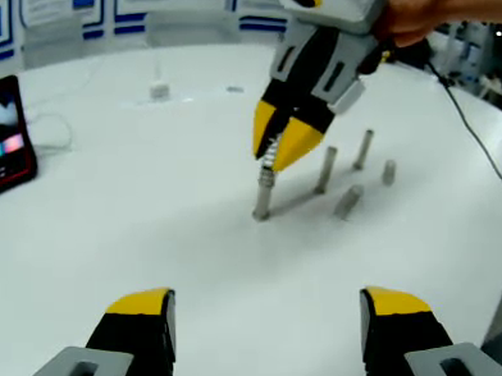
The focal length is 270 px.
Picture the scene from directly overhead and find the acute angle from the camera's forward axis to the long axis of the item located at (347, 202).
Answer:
around 36 deg
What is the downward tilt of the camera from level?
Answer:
around 39 deg
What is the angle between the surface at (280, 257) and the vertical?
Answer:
around 90 deg
